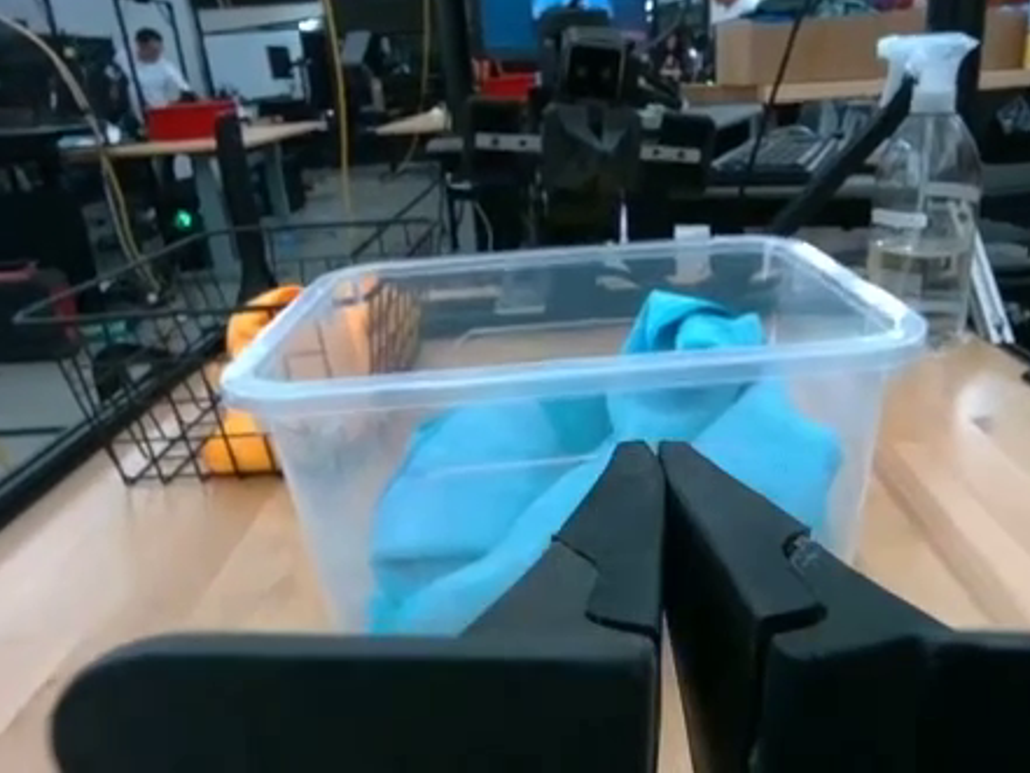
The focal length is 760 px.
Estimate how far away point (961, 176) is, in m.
0.625
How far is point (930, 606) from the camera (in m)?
0.350
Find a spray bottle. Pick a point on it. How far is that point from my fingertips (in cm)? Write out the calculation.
Where the fingertips would meet: at (655, 492), depth ≈ 11.0 cm
Spray bottle: at (930, 169), depth ≈ 62.1 cm
Ahead = object depth - fingertip depth = 62.1 - 11.0 = 51.1 cm
Right of the fingertips ≈ 27.4 cm
Down from the fingertips ≈ -17.6 cm
Total distance = √(ahead² + right² + down²) = √(51.1² + 27.4² + (-17.6)²) = 60.6 cm
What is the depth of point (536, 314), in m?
0.424
